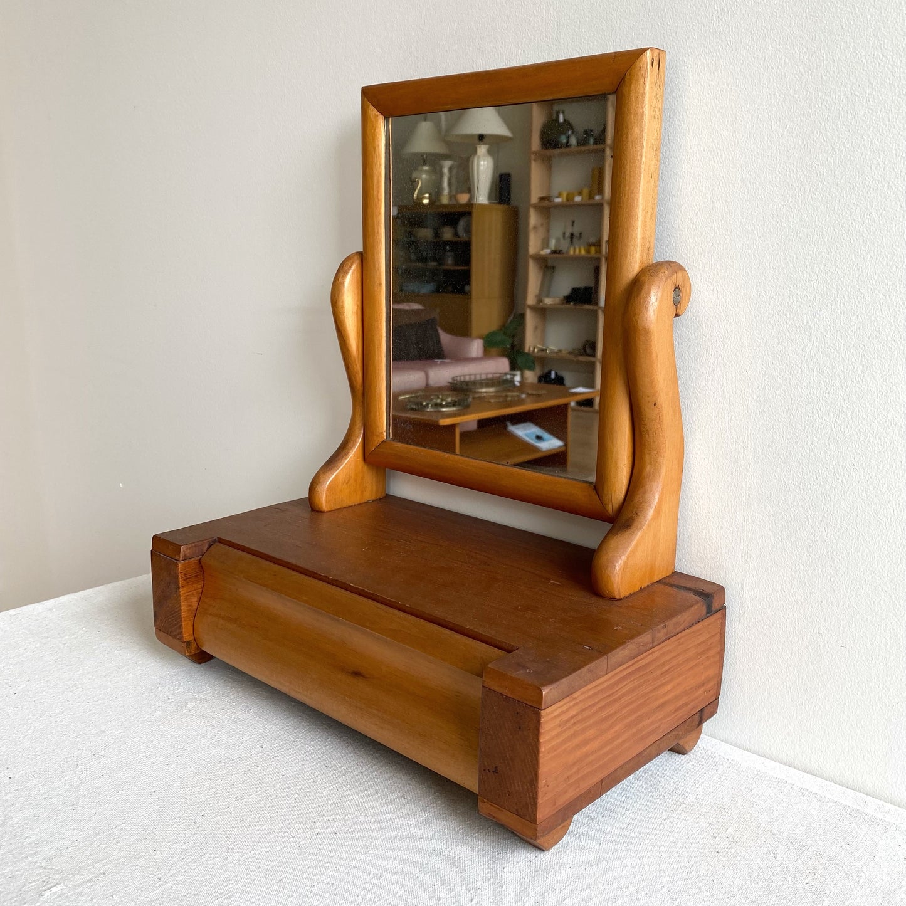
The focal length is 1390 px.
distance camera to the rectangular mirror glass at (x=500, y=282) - 1.020 metres
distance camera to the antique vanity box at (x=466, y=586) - 0.939 metres
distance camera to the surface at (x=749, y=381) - 0.935 metres
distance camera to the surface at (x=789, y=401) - 0.918 metres
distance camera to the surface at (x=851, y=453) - 0.896 metres
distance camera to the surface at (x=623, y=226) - 0.931 metres
